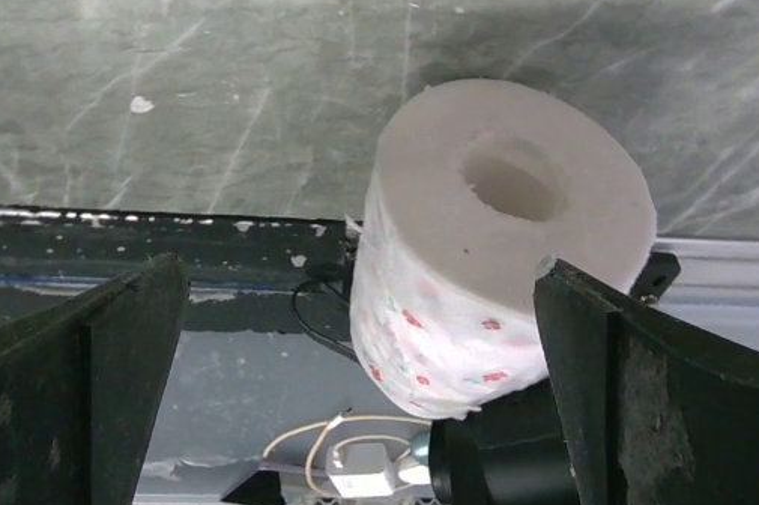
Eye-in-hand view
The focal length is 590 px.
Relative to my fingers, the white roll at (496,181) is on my right.
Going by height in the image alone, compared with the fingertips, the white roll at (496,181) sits higher.
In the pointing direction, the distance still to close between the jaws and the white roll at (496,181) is 6.4 cm.
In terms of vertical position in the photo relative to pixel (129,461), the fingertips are further up.
